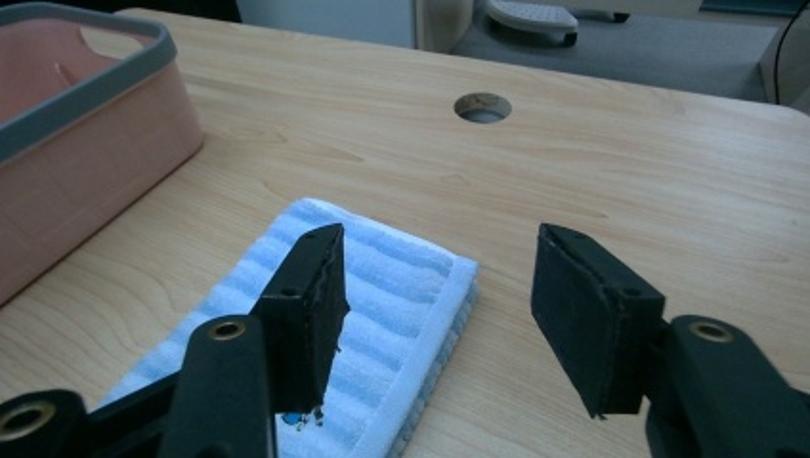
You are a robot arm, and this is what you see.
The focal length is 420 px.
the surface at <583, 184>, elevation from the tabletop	0.0 cm.
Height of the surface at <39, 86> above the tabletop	2.9 cm.
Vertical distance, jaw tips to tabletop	10.9 cm.
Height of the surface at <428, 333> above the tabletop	2.3 cm.
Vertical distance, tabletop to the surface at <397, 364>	2.0 cm.
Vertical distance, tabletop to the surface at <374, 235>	2.5 cm.
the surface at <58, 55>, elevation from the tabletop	5.0 cm.
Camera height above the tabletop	19.6 cm.
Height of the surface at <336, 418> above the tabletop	1.7 cm.
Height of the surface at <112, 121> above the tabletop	6.1 cm.
